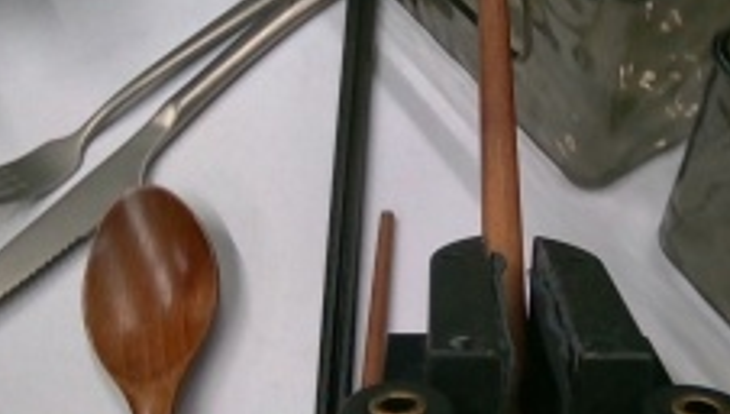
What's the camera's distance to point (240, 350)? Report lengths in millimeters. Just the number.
213

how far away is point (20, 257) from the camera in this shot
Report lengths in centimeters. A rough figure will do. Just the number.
24

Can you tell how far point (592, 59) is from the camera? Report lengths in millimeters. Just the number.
185

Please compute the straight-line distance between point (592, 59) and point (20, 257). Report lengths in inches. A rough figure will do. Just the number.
8

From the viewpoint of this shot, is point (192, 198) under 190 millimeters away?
nope

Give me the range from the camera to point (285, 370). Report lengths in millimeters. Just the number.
206

